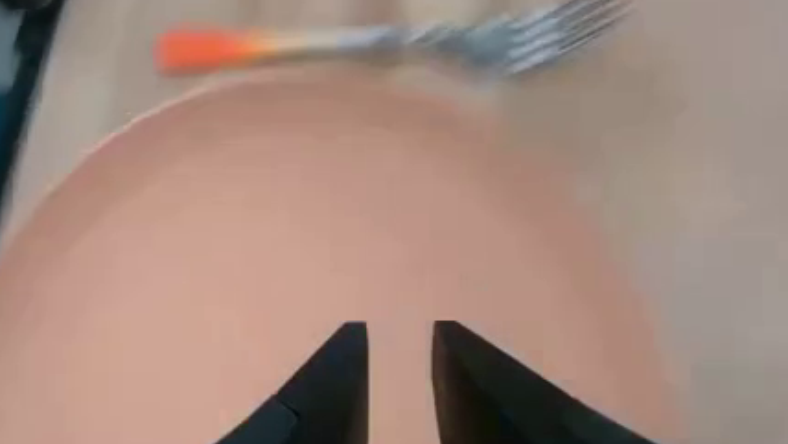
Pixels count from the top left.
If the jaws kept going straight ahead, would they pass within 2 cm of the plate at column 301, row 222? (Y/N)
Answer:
N
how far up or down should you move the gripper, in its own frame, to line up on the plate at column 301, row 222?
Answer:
The gripper should go 23 mm down.
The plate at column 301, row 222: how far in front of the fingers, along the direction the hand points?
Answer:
The plate at column 301, row 222: 135 mm.
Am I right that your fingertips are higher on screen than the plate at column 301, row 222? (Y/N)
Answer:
N.
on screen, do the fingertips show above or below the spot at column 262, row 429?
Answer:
In the picture, the fingertips are above the spot at column 262, row 429.
